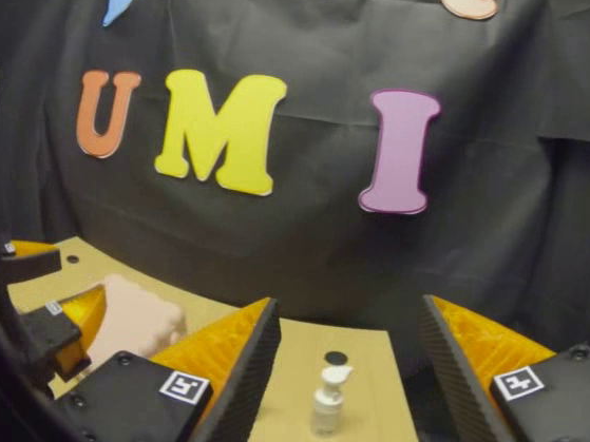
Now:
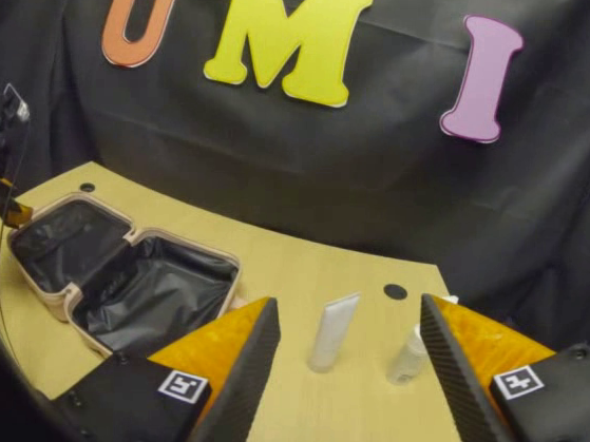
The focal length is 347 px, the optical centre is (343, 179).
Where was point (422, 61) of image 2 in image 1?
[338, 144]
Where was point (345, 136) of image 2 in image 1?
[277, 221]
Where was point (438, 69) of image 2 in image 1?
[354, 149]
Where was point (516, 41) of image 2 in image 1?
[432, 107]
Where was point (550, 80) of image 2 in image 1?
[481, 138]
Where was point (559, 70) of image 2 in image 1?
[490, 125]
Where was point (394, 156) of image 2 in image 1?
[328, 234]
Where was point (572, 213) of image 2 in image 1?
[530, 266]
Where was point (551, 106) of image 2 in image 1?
[485, 164]
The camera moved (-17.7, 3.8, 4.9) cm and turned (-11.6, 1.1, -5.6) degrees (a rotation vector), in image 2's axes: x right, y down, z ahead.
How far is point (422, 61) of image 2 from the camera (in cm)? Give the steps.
In image 1: (338, 144)
Lens distortion: too large to triangulate
Depth ≈ 72.5 cm
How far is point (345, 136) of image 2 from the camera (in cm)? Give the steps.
In image 1: (277, 221)
Lens distortion: too large to triangulate
Depth ≈ 77.8 cm
